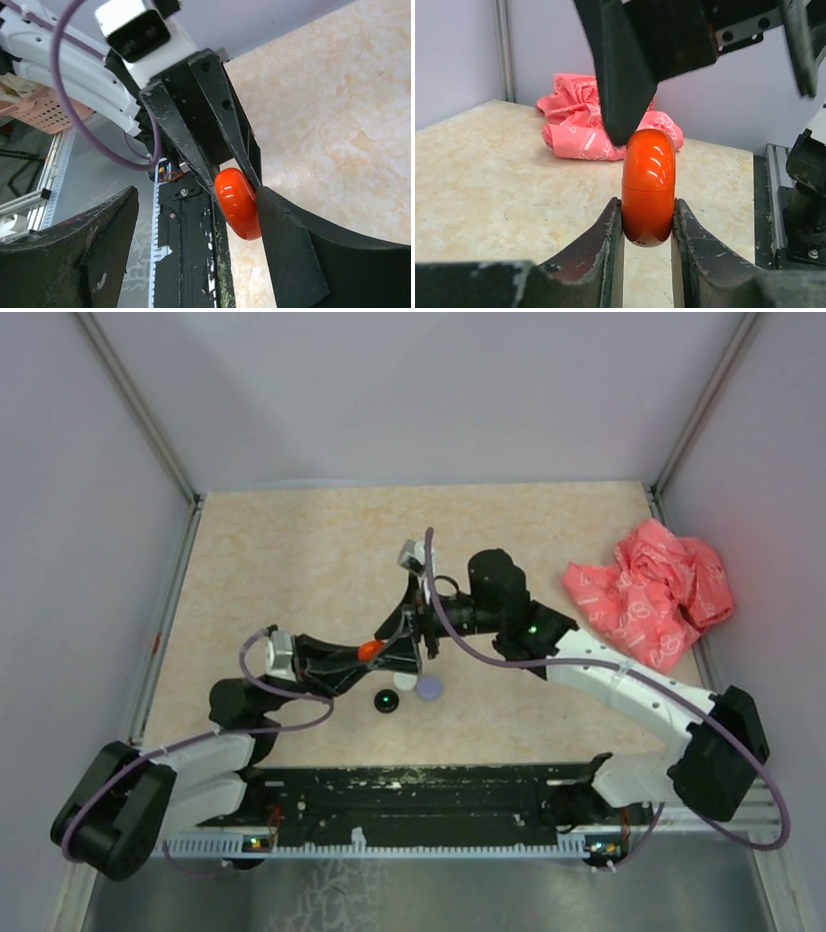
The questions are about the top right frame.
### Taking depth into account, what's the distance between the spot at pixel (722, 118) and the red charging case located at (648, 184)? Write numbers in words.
seventy-three centimetres

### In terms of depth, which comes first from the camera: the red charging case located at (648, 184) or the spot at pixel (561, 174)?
the red charging case located at (648, 184)

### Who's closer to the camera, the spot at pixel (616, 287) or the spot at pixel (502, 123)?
the spot at pixel (616, 287)

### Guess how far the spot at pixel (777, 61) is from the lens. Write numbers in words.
seventy centimetres

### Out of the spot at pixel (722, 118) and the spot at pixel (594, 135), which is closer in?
the spot at pixel (594, 135)

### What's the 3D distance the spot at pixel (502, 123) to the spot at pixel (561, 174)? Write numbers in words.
twenty-seven centimetres

